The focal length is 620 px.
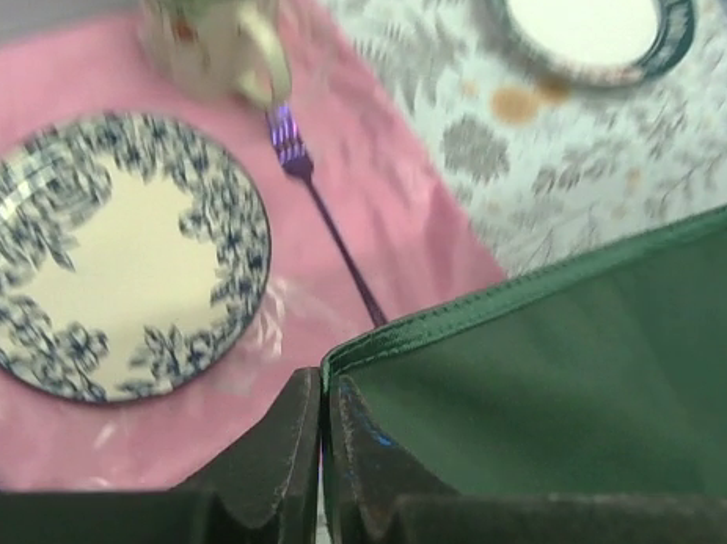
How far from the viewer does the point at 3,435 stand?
0.381 m

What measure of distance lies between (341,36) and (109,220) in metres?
0.241

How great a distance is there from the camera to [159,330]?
0.421m

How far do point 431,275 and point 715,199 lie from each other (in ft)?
0.892

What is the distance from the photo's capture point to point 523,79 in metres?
0.559

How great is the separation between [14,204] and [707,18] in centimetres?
63.7

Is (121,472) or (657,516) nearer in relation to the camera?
(657,516)

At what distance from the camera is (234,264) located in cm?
44.4

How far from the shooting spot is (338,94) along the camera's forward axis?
50.9cm

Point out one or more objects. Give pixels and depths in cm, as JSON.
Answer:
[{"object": "purple fork", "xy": [319, 206], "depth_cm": 47.9}, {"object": "blue-patterned plate", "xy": [110, 257], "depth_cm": 43.4}, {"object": "pink cloth", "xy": [390, 213], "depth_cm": 48.3}]

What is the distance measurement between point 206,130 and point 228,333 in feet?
0.554

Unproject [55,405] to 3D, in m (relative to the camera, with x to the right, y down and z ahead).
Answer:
(-0.204, 0.088, 0.391)

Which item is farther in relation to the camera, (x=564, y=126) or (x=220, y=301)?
(x=564, y=126)

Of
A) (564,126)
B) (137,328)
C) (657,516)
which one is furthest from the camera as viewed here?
(564,126)

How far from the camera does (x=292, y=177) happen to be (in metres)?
0.485

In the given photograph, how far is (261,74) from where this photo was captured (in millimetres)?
463

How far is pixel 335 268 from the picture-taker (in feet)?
1.523

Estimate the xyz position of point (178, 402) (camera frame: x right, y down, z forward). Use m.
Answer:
(-0.126, 0.088, 0.407)
